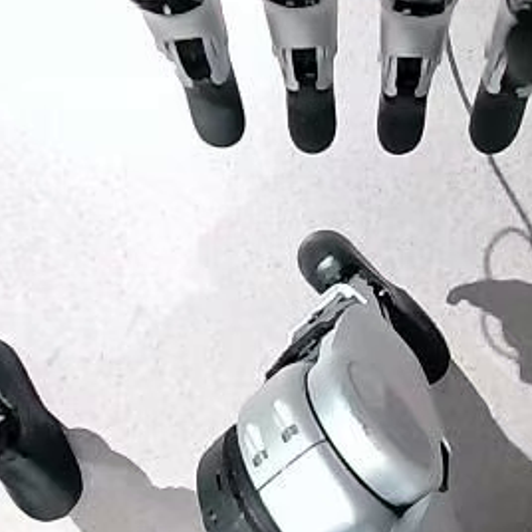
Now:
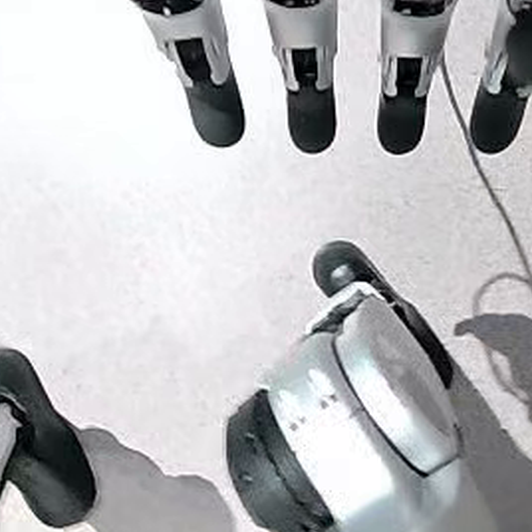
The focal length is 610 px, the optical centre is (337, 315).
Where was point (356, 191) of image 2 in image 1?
[342, 177]
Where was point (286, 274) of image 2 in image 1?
[274, 262]
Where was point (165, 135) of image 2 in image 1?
[142, 120]
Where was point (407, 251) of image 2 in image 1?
[395, 238]
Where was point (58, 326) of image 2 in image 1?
[38, 319]
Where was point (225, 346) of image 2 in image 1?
[210, 337]
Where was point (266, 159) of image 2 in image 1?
[249, 144]
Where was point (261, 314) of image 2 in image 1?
[246, 304]
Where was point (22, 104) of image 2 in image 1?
out of view
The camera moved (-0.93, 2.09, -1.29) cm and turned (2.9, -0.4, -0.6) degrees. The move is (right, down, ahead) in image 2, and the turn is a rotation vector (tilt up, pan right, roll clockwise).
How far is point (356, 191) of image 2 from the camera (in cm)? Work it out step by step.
Match in image 1: (342, 177)
Lens distortion: small
Without the rotation = (342, 177) rotated by (-2.9, 0.4, 0.6) degrees = (347, 209)
Shift in y = 209 - 191 = 18 px
Pixels from centre = 209 - 315 = -106 px
Depth = (focal length · move down - pixels from centre · move ahead) / shift = (610 · 2.09 - (-106) · (-1.29)) / 18 = (1274.9 - 136.74) / 18 = 1138.16 / 18 = 63.2 cm
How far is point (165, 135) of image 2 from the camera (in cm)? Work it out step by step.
Match in image 1: (142, 120)
Lens distortion: small
Without the rotation = (142, 120) rotated by (-2.9, 0.4, 0.6) degrees = (151, 152)
Shift in y = 152 - 135 = 17 px
Pixels from centre = 152 - 315 = -163 px
Depth = (focal length · move down - pixels from centre · move ahead) / shift = (610 · 2.09 - (-163) · (-1.29)) / 17 = (1274.9 - 210.27) / 17 = 1064.63 / 17 = 62.6 cm
